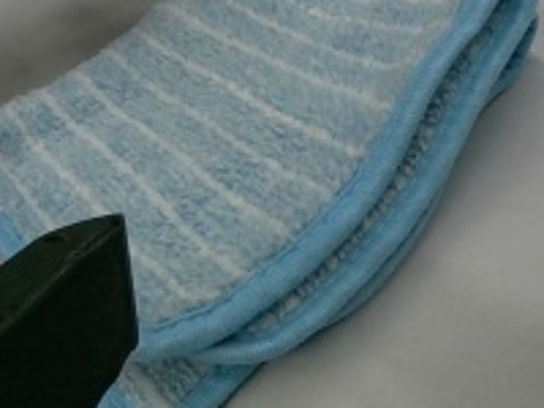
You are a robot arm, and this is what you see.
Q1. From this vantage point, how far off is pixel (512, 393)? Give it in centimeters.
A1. Estimated at 12.4 cm.

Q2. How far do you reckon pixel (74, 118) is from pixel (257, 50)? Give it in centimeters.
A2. Roughly 6.6 cm in a straight line.

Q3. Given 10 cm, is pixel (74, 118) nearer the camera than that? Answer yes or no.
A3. no

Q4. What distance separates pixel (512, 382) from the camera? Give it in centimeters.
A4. It's about 12.5 cm away.

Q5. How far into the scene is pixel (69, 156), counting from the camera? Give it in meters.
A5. Estimated at 0.197 m.

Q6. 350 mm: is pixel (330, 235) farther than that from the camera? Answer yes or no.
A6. no

